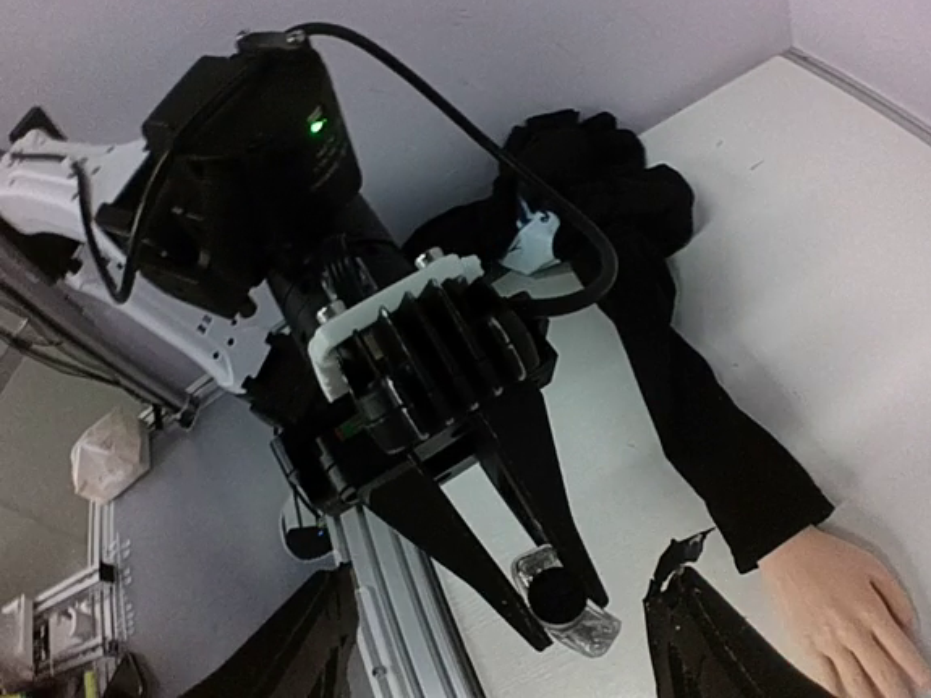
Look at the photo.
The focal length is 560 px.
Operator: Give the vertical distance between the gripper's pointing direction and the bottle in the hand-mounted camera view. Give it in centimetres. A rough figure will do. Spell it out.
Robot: six centimetres down
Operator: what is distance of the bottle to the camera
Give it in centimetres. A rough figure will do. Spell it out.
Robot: fifteen centimetres
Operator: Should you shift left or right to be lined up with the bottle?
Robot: right
